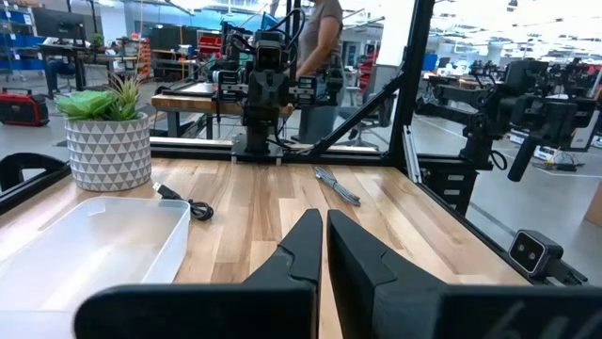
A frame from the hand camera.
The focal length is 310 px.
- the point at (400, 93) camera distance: 75.8 cm
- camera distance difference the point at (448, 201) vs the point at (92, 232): 46.5 cm
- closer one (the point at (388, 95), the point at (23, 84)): the point at (388, 95)
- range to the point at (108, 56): 438.6 cm
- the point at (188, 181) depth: 61.7 cm
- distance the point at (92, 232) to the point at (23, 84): 566.4 cm
